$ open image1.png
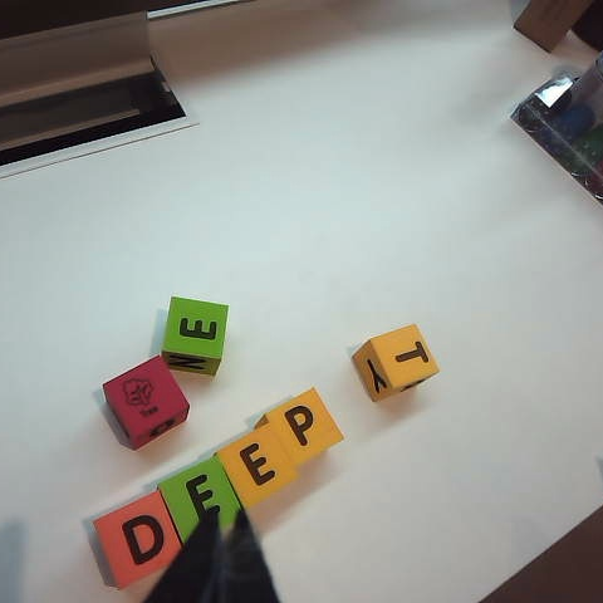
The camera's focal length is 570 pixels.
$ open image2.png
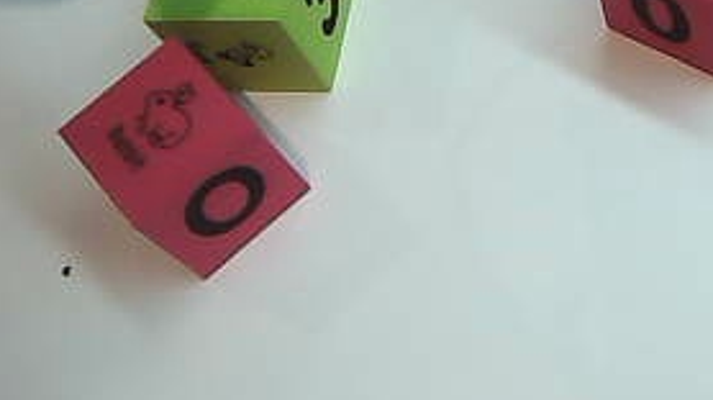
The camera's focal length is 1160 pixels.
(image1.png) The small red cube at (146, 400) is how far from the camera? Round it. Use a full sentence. The small red cube at (146, 400) appears at a camera distance of 45 centimetres.
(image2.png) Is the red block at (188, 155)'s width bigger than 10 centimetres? no
